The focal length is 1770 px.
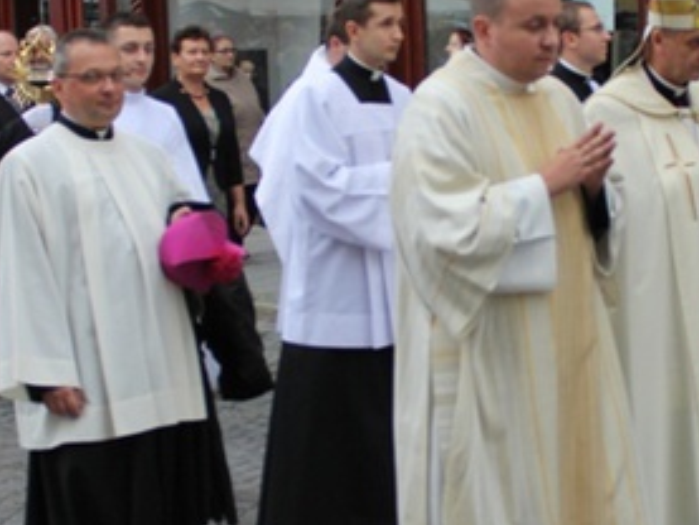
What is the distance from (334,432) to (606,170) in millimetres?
2002

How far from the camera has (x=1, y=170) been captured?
490cm

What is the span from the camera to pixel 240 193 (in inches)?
361

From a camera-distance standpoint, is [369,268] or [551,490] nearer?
[551,490]

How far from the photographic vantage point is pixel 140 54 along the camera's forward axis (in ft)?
22.2

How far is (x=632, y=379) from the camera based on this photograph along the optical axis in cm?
485

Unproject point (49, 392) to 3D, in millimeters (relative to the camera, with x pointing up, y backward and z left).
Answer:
(-347, -4792, 800)

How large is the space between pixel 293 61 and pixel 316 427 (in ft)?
32.1

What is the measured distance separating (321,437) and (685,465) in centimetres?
146

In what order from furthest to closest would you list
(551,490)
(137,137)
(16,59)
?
(16,59), (137,137), (551,490)

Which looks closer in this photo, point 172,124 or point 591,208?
point 591,208

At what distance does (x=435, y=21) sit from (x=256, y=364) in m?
8.99

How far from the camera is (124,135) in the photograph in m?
5.08

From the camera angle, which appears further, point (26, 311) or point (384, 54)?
point (384, 54)

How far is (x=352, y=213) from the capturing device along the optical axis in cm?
580

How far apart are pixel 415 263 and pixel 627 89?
1150 millimetres

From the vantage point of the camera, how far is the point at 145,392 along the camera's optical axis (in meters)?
4.87

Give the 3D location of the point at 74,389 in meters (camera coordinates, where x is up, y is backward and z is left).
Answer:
(-0.34, -4.79, 0.73)

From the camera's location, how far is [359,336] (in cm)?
589

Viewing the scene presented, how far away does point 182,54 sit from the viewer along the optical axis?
875 cm

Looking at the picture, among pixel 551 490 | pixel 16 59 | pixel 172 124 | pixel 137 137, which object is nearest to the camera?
pixel 551 490

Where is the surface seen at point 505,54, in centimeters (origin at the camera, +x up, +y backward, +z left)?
(50, -427, -38)

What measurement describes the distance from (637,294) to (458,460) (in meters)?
0.91
